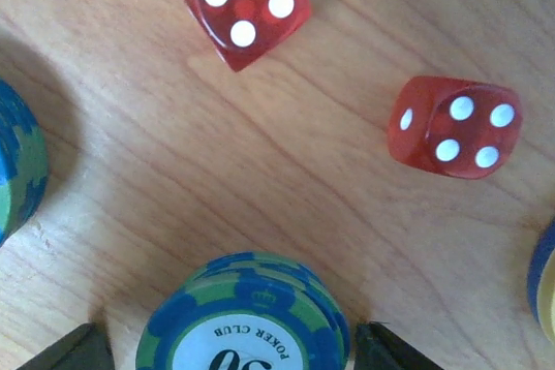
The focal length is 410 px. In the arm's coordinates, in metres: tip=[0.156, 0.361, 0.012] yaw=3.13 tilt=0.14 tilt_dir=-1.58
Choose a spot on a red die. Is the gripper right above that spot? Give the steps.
Red die: at (455, 128)
Where the gripper would land: (231, 344)
Gap right in the picture ≈ 0.036 m
Gap up in the picture ≈ 0.053 m
Picture right, in the arm's axes = (cos(yaw), sin(yaw)) = (cos(3.13), sin(3.13)) = (-1.000, 0.012)
Picture up, in the arm's axes = (-sin(yaw), cos(yaw)) = (-0.012, -1.000)
Move = gap right × picture right + gap up × picture up = 0.036 × (-1.000, 0.012) + 0.053 × (-0.012, -1.000) = (-0.037, -0.053) m
Target = tip + move = (0.156, 0.361) + (-0.037, -0.053) = (0.119, 0.308) m
Distance to move = √((-0.037)² + (-0.053)²) = 0.065 m
Lined up (within 0.02 m)? 0.065 ≥ 0.02, so no
